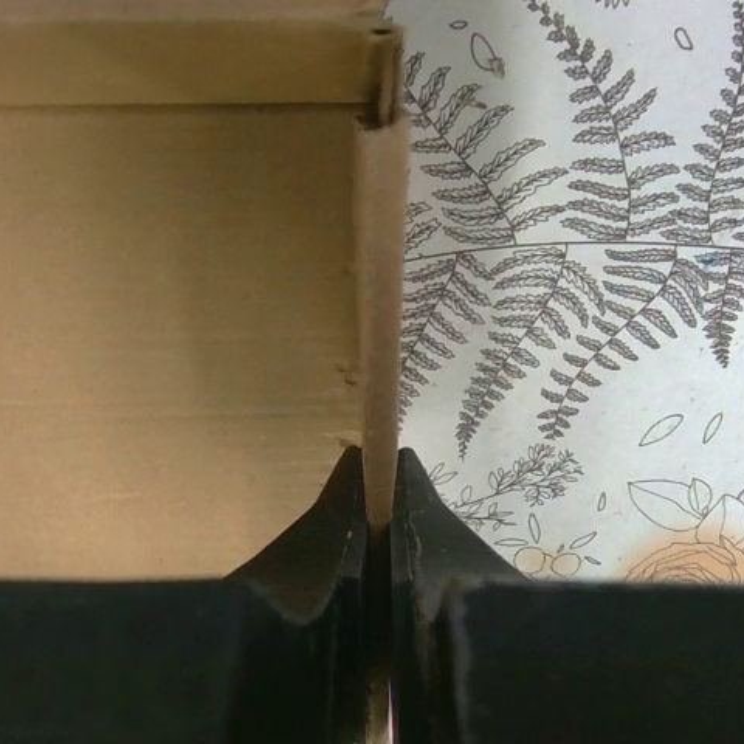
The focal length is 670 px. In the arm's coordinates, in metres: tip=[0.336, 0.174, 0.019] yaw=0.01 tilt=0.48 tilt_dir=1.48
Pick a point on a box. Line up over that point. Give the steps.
Box: at (65, 192)
Spot straight below the gripper: (378, 431)
Offset right in the image ≈ -0.062 m
Offset up in the image ≈ 0.058 m
Image right, in the arm's axes = (cos(yaw), sin(yaw)) = (cos(0.01), sin(0.01)) = (1.000, 0.010)
Image up, in the arm's axes = (-sin(yaw), cos(yaw)) = (-0.010, 1.000)
Move = offset right × image right + offset up × image up = -0.062 × (1.000, 0.010) + 0.058 × (-0.010, 1.000) = (-0.063, 0.057) m
Goal = tip + move = (0.336, 0.174) + (-0.063, 0.057) = (0.273, 0.231) m
Length of the move = √((-0.063)² + 0.057²) = 0.085 m
Lined up before moving (within 0.02 m)? 0.085 ≥ 0.02, so no
